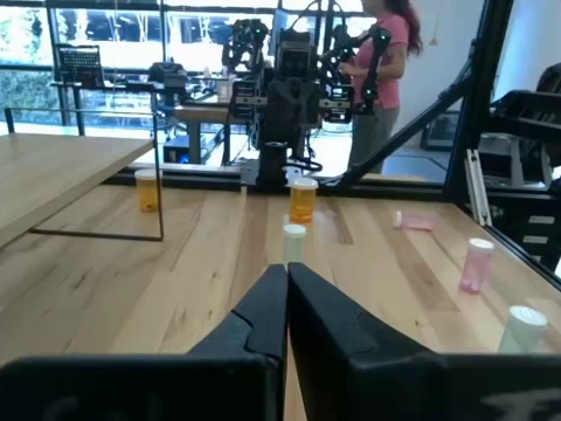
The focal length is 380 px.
Measured along the approach axis, the fingertips are short of the pink bottle @ (x=476, y=273) by 298mm.
Relative to the end effector, the pink bottle @ (x=476, y=273) falls on the right.
